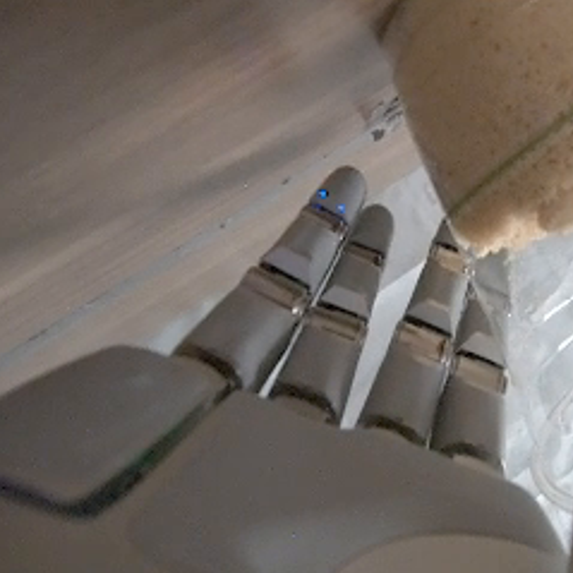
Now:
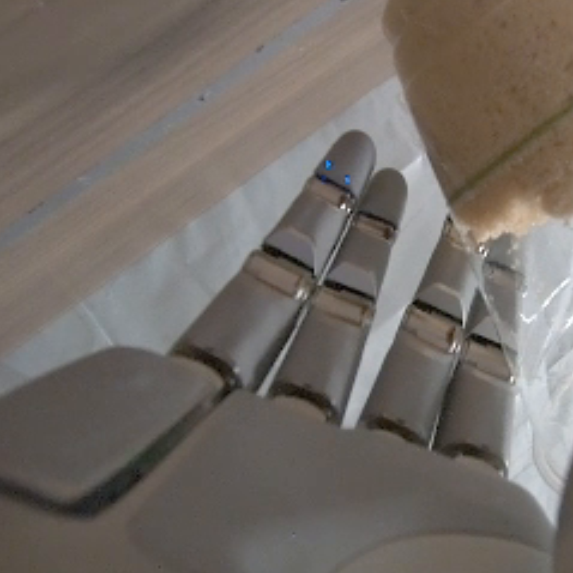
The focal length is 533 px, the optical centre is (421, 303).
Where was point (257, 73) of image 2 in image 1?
[284, 195]
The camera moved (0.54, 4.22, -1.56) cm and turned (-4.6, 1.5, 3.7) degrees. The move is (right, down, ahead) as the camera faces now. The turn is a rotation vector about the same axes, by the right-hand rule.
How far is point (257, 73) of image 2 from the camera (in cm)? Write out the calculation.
Same point in image 1: (284, 195)
Lens distortion: small, but non-square pixels can throw off triangulation
Depth by eye ≈ 26.3 cm
